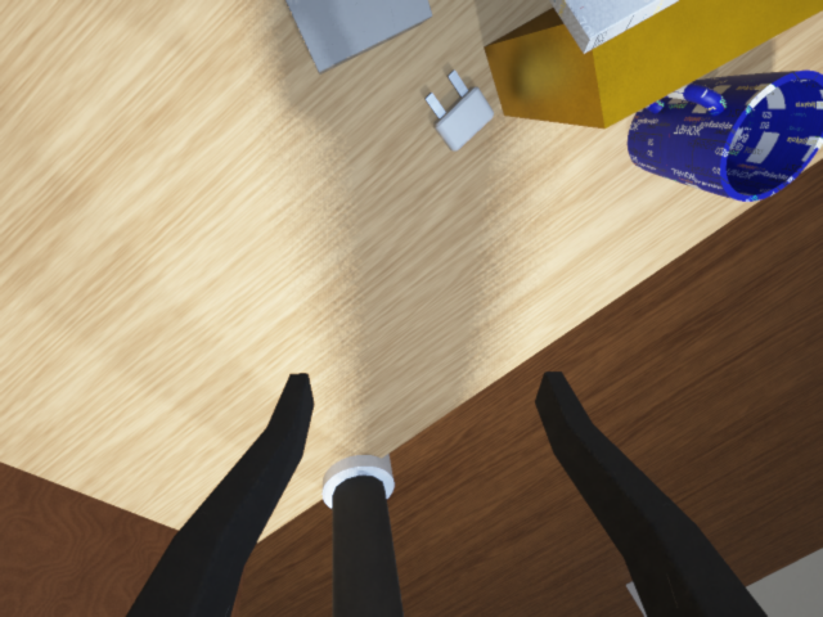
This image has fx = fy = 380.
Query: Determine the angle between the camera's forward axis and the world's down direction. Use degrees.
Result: 32
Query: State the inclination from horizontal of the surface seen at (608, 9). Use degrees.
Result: 39
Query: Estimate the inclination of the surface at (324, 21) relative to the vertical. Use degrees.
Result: 90
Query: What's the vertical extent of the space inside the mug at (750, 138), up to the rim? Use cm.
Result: 9.2
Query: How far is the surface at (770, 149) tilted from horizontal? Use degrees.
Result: 88
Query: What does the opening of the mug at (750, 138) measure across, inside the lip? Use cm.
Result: 7.2
